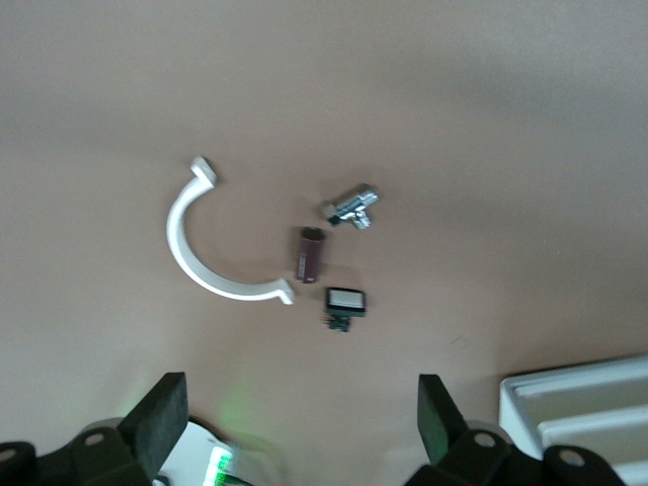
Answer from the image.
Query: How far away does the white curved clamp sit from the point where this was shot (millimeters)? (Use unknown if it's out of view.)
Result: 458
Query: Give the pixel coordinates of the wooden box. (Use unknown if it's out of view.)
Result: unknown
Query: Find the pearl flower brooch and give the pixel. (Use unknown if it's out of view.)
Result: unknown
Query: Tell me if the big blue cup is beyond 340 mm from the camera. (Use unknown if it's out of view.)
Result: unknown
